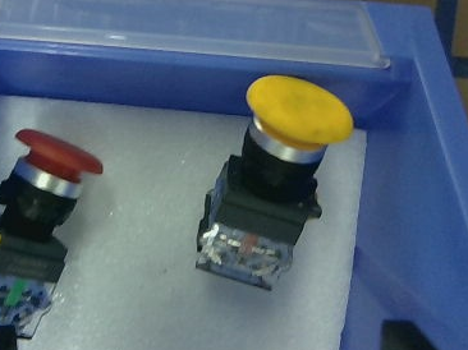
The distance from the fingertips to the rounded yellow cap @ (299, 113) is 0.08 m.
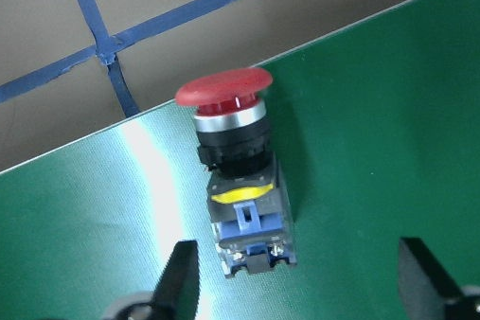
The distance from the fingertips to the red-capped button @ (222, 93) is 0.07 m.
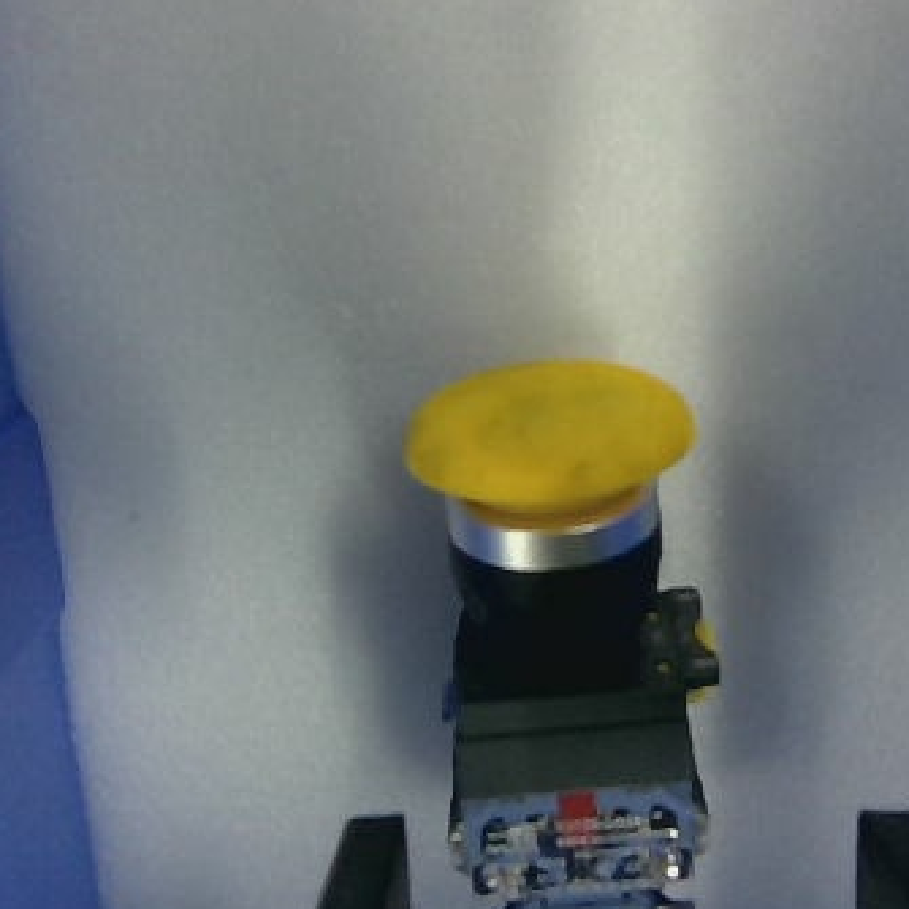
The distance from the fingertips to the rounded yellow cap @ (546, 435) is 0.06 m.
